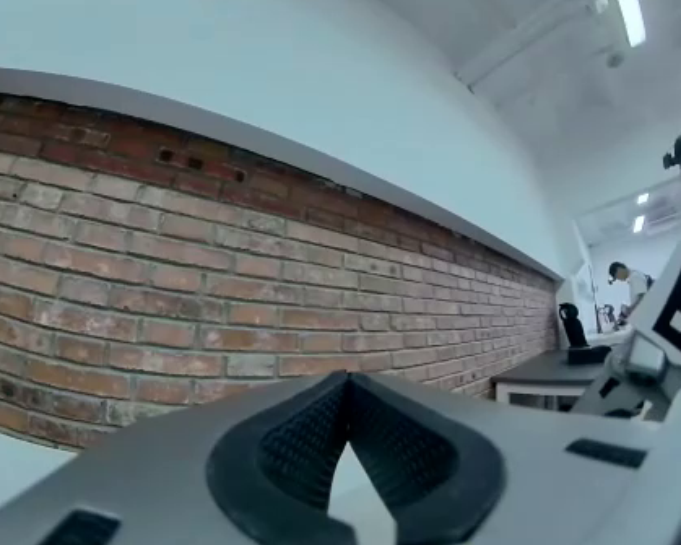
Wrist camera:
> What's the z-distance of pixel (397,329) from the camera? Round it.
Approx. 32 inches
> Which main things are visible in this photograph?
The view includes a black-fingered gripper, a brick wall with a white upper section, a dark-topped table, ceiling lights, a person in the background and part of some equipment at the right.
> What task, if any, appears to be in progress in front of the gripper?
No clear task is evident, as the gripper appears to be holding nothing.
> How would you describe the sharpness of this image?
Soft and slightly blurred
